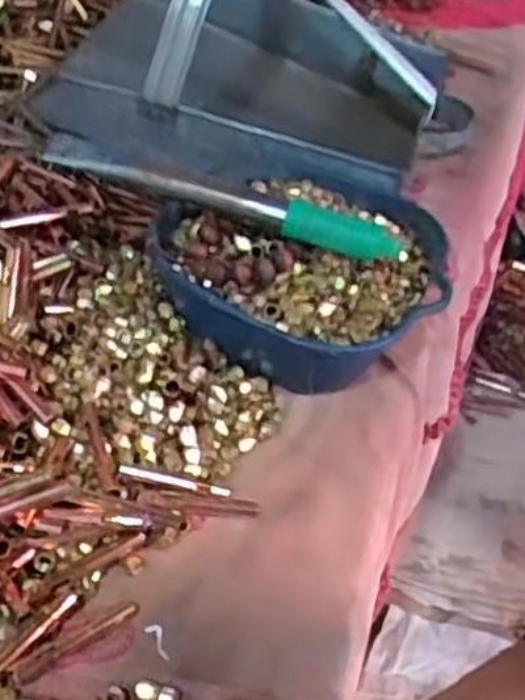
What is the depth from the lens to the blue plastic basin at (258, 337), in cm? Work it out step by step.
Edges: (156, 276), (450, 276)
Real size parallel to the image plane ~ 23.5 cm
Size in the image = 450 - 156 = 294 px
Focal length ~ 860 px
Distance from the camera = focal length * real size / size in the image = 860 * 23.5 / 294 = 68.7 cm
